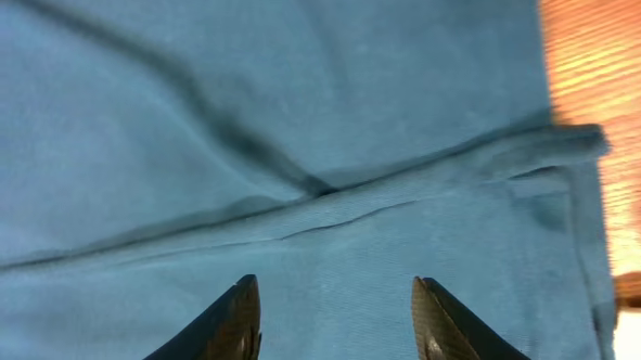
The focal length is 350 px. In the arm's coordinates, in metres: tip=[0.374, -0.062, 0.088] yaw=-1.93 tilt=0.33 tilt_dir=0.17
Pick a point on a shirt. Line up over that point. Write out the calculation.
Shirt: pixel (324, 204)
Where the gripper would land: (376, 203)
Offset right in the image ≈ -0.029 m
Offset up in the image ≈ -0.002 m
Image right, in the arm's axes = (cos(yaw), sin(yaw)) = (cos(-1.93), sin(-1.93)) = (-0.352, -0.936)
Image up, in the arm's axes = (-sin(yaw), cos(yaw)) = (0.936, -0.352)
Move = offset right · image right + offset up · image up = -0.029 · (-0.352, -0.936) + (-0.002) · (0.936, -0.352) = (0.008, 0.028) m
Goal = tip + move = (0.374, -0.062) + (0.008, 0.028) = (0.382, -0.034) m
Length of the move = √(0.008² + 0.028²) = 0.029 m
Lined up to begin with (within 0.02 m)? 0.029 ≥ 0.02, so no
